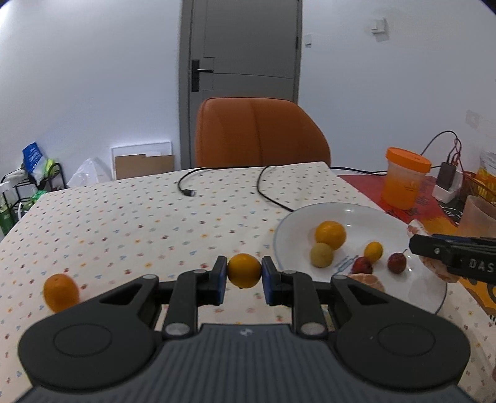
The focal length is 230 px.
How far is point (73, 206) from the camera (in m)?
0.342
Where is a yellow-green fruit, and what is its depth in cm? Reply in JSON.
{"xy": [321, 254], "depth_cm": 23.2}
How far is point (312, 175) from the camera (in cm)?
49.7
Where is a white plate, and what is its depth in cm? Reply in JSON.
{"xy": [428, 294], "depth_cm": 19.5}
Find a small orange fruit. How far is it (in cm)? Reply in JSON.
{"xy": [244, 270], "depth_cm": 12.9}
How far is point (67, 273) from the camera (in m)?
0.208
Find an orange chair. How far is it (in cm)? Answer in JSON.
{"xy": [260, 133], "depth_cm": 68.6}
